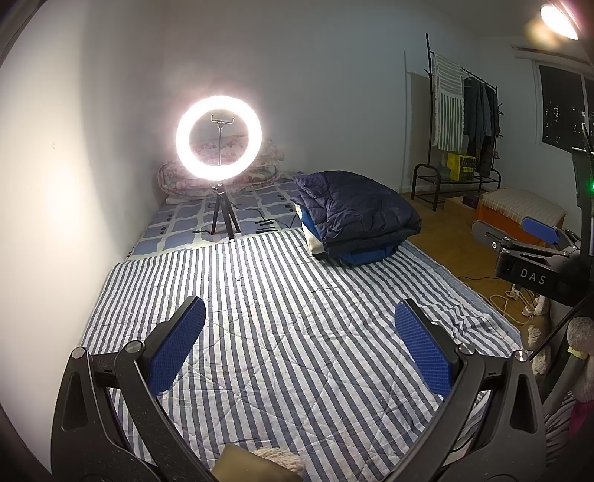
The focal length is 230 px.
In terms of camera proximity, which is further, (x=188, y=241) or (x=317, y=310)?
(x=188, y=241)

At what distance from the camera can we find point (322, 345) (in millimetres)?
372

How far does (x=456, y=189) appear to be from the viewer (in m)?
2.117

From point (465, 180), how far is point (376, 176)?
3.737 feet

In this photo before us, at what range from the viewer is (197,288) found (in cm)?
53.2

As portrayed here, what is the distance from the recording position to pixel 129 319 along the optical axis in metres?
0.425

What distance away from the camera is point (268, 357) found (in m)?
0.352

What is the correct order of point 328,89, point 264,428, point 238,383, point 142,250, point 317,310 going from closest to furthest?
point 264,428 → point 238,383 → point 317,310 → point 142,250 → point 328,89

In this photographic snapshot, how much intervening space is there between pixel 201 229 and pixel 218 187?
0.847 feet

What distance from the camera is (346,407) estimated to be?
25.8 cm

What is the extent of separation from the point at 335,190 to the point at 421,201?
6.528ft

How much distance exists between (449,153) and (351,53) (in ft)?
4.915

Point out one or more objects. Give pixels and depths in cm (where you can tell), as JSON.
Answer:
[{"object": "ring light", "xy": [218, 137]}, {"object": "navy puffer garment", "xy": [356, 211], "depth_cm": 54.8}, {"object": "striped quilt", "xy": [297, 333], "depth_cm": 40.2}, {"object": "wall", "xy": [74, 167]}]

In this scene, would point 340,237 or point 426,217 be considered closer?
point 340,237

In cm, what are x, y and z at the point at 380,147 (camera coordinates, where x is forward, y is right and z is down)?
(207.5, 84.2, -90.6)

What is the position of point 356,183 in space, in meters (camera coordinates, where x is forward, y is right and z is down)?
(0.668, 0.180, -0.164)

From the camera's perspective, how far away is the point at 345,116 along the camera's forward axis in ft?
5.989

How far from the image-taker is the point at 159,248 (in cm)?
76.4
